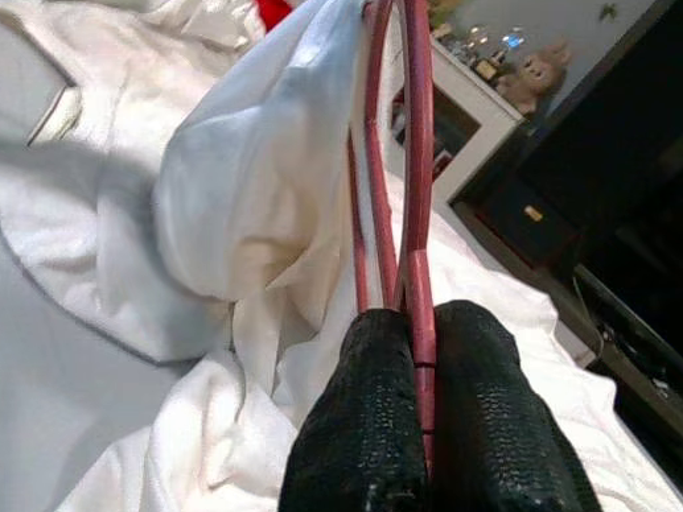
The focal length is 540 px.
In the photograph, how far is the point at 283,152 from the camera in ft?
0.72

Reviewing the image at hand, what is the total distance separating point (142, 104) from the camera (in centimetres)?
42.2

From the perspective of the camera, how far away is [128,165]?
1.161ft

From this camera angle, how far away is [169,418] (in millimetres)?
232

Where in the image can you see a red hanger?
(404, 159)

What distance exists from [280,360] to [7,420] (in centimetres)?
13.5

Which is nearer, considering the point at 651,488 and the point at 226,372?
the point at 226,372

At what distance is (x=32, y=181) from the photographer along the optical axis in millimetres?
303

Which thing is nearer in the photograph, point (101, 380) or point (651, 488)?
point (101, 380)

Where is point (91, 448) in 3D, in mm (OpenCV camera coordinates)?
(-101, 78, 219)

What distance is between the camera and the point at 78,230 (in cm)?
29.3

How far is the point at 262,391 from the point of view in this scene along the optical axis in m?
0.29

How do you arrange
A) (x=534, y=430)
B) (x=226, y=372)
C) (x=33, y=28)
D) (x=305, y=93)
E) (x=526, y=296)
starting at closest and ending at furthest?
1. (x=534, y=430)
2. (x=305, y=93)
3. (x=226, y=372)
4. (x=33, y=28)
5. (x=526, y=296)

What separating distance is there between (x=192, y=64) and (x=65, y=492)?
0.44m

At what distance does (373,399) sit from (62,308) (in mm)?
243

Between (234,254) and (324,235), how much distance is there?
0.04m

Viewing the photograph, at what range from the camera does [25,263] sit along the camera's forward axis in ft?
0.88

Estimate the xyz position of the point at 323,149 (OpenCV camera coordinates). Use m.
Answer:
(-0.007, -0.043, 0.217)
